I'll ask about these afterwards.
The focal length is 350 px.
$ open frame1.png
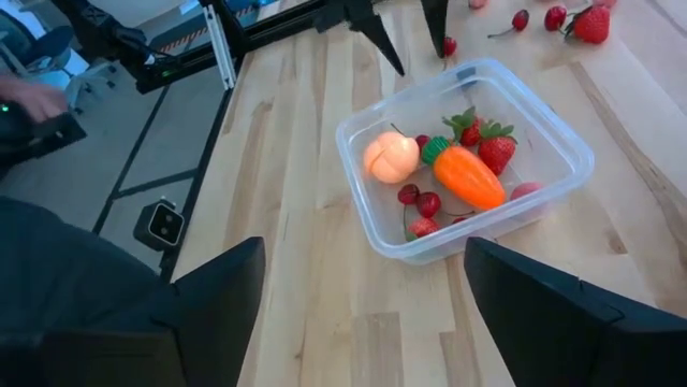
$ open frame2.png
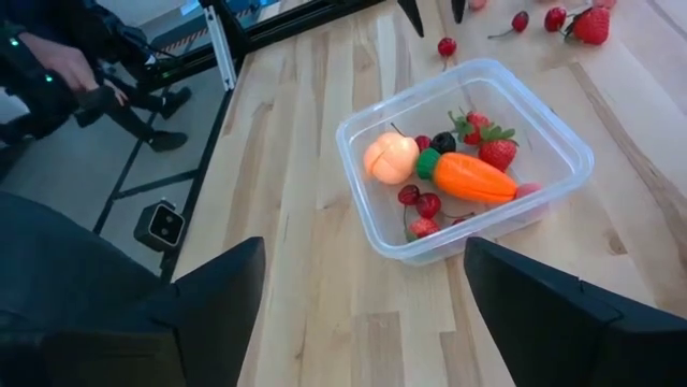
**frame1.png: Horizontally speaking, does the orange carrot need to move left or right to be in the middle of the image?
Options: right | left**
left

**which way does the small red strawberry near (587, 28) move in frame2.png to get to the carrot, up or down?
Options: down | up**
down

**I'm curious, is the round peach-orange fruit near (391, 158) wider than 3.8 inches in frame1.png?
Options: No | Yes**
No

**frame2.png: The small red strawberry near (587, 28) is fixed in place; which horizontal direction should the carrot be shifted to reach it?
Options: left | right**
right

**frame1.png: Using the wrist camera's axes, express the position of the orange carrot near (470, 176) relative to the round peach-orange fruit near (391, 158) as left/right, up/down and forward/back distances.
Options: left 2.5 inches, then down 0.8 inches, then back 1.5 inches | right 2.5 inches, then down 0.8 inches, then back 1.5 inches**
right 2.5 inches, then down 0.8 inches, then back 1.5 inches

